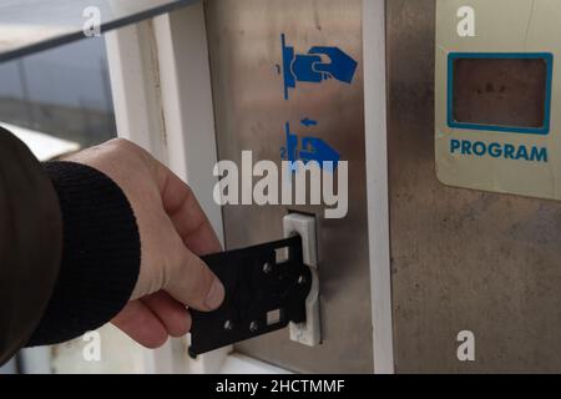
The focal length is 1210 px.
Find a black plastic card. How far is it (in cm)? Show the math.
Location: (253, 294)
Opposite edges: (190, 350), (301, 252)
Apparent size = sqrt((301 - 190)^2 + (350 - 252)^2) = 148 px
Actual size ≈ 9.6 cm
Depth = focal length * actual size / apparent size = 1210 * 9.6 / 148 = 78.5 cm
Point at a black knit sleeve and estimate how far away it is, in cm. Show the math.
Location: (90, 253)
Opposite edges: (80, 334), (99, 171)
Apparent size = sqrt((99 - 80)^2 + (334 - 171)^2) = 164 px
Actual size ≈ 8.9 cm
Depth = focal length * actual size / apparent size = 1210 * 8.9 / 164 = 65.7 cm
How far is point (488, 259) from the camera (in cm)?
73.2
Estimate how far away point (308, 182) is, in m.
0.82
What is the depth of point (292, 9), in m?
0.79
